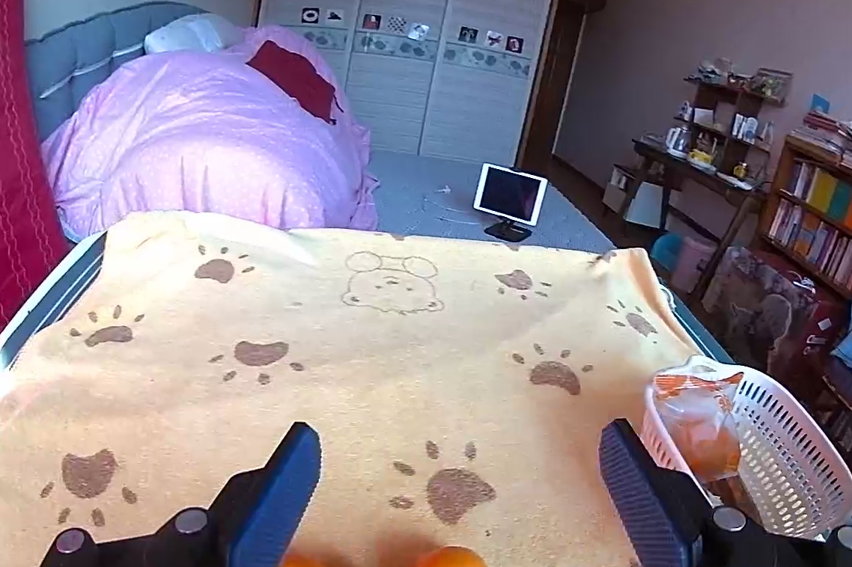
Prompt: Which one's further back, the yellow paw-print towel at pixel 345,351 or the tablet at pixel 511,191? Return JSON.
Response: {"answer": "tablet"}

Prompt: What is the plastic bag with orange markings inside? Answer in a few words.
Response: In the white basket.

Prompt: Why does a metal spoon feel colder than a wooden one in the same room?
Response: Metal conducts heat away from your hand faster than wood does.

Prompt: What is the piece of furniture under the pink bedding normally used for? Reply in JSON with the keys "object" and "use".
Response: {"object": "bed", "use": "sleeping and resting"}

Prompt: What depth does the camera see the white perforated basket at pixel 794,470 at in centimetres? Return JSON.
Response: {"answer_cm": 28}

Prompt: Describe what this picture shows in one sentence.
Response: Two gripper jaws reach over a table covered by a yellow paw-print cloth, with a white basket at the right and a bedroom with a bed, a tablet and bookshelves behind.

Prompt: So how far away from us is the orange snack bag at pixel 704,429 in this picture in centimetres? Return JSON.
Response: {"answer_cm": 26}

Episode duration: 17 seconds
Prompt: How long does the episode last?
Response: The episode lasts 17 seconds.

Prompt: Judging from the image, how far is the orange snack bag at pixel 704,429 from the pink duvet at pixel 203,149 in centimetres? Return JSON.
Response: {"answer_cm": 104}

